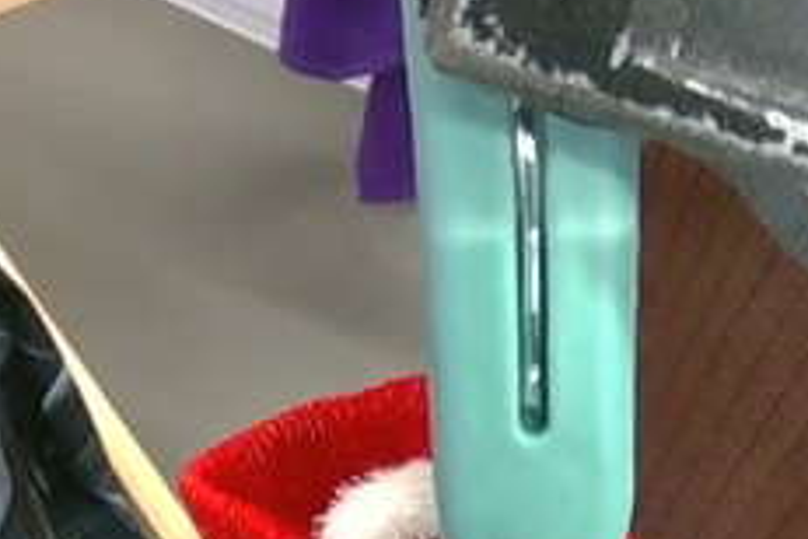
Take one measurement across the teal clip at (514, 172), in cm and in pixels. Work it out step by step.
Actual size ≈ 1.4 cm
Endpoints: (418, 177), (635, 166)
Apparent size = sqrt((635 - 418)^2 + (177 - 166)^2) = 217 px
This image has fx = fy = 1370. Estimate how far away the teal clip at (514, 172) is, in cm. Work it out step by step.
Depth = focal length * actual size / apparent size = 1370 * 1.4 / 217 = 8.8 cm
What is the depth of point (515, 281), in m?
0.088
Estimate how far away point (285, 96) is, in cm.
62.0
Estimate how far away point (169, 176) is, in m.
0.587
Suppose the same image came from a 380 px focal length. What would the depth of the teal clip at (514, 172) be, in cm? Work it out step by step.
Depth = focal length * actual size / apparent size = 380 * 1.4 / 217 = 2.5 cm
